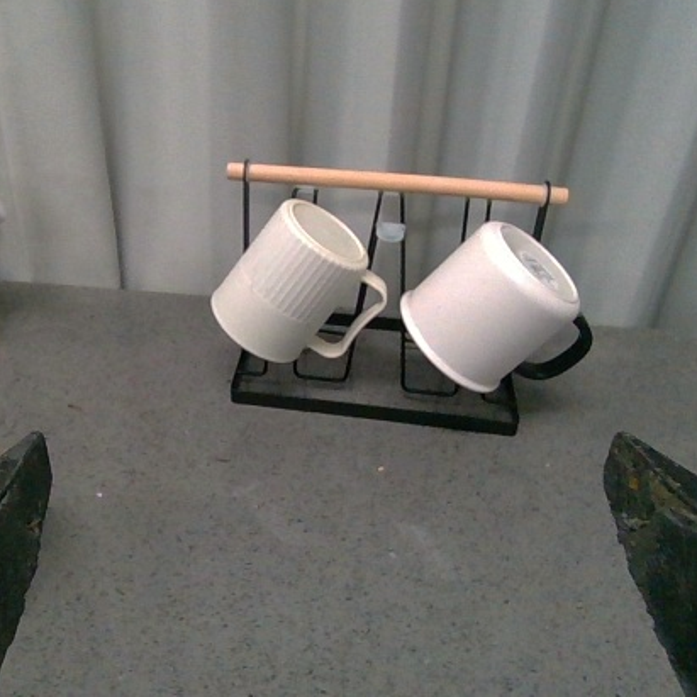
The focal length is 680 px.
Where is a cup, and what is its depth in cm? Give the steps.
Position in the image: (304, 263)
Edge pixels: (255, 353), (352, 231)
Size in the image = √((352 - 255)² + (353 - 231)²) = 156 px
True size ≈ 11.4 cm
Distance from the camera = focal length × true size / size in the image = 680 × 11.4 / 156 = 49.7 cm
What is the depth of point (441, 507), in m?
0.45
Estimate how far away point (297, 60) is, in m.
0.59
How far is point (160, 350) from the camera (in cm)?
60.7
